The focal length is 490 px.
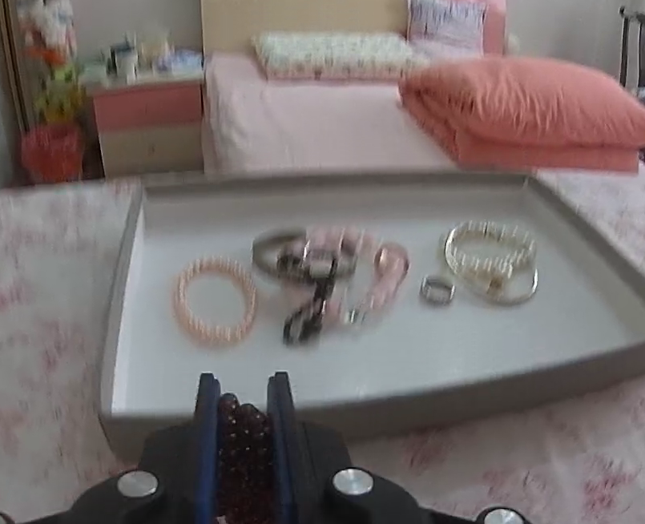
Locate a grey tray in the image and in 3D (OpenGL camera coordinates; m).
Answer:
[606, 268], at (0.209, -0.004, -0.318)

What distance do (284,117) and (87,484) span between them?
53.36 inches

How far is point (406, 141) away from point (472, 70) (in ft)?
0.938

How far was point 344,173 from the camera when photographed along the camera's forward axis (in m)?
0.370

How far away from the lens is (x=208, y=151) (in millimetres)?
1653

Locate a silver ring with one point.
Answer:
(438, 292)

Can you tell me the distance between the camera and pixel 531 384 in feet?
0.714

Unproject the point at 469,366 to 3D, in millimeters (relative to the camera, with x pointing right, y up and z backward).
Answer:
(82, -56, -258)

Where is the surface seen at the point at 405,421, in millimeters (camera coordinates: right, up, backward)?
(38, -70, -209)

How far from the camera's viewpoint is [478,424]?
0.226 m

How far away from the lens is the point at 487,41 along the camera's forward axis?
2.188 m

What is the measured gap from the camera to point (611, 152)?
4.079 feet

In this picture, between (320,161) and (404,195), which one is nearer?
(404,195)

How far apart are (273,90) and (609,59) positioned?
2.357 meters

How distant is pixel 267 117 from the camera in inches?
55.99

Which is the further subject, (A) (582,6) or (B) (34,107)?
(A) (582,6)

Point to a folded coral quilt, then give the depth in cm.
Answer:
[526, 115], 114.8 cm

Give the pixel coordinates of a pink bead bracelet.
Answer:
[215, 298]

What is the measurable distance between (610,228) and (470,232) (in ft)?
0.558

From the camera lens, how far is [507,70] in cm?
125.9

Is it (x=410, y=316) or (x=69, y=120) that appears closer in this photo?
(x=410, y=316)

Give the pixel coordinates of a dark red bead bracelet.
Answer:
[243,467]
